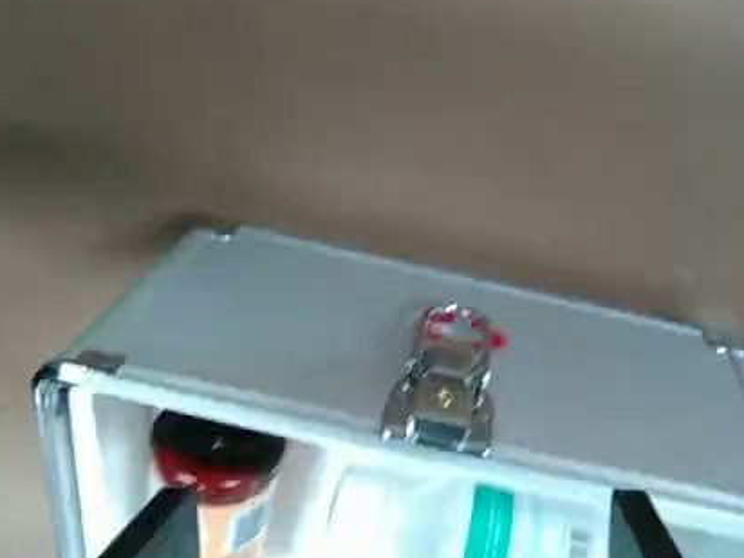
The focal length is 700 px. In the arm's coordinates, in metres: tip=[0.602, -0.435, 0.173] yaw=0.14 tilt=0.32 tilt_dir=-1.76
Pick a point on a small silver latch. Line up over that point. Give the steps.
Small silver latch: pixel (439, 407)
Going straight down, the gripper lands at: (473, 228)
Gap right in the image: about 0.000 m
Gap up in the image: about -0.015 m
Image right, in the arm's axes = (cos(yaw), sin(yaw)) = (cos(0.14), sin(0.14)) = (0.990, 0.140)
Image up, in the arm's axes = (-sin(yaw), cos(yaw)) = (-0.140, 0.990)
Move = gap right * image right + gap up * image up = 0.000 * (0.990, 0.140) + (-0.015) * (-0.140, 0.990) = (0.002, -0.015) m
Goal = tip + move = (0.602, -0.435) + (0.002, -0.015) = (0.604, -0.450) m
Distance to move = sqrt(0.002^2 + (-0.015)^2) = 0.015 m
Already lined up (within 0.02 m)? 0.015 < 0.02, so yes
